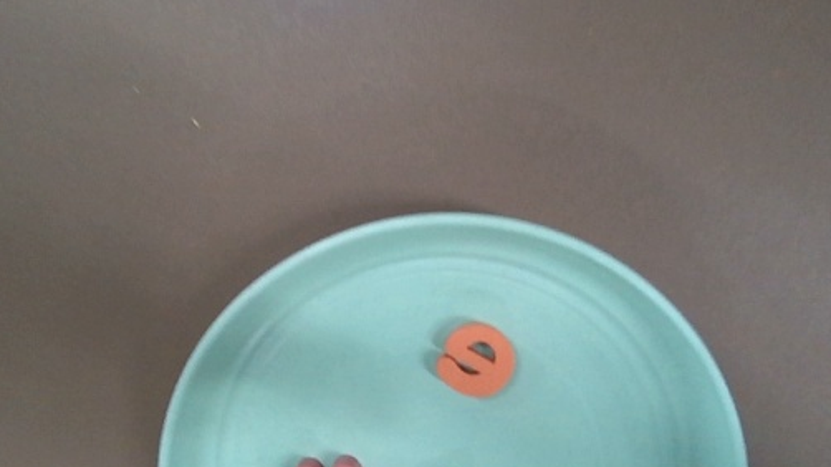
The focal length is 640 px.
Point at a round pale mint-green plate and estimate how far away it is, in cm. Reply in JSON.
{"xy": [610, 441], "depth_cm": 23.0}
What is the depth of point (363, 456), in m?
0.239
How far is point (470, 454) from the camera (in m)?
0.236
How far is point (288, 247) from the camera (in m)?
0.231
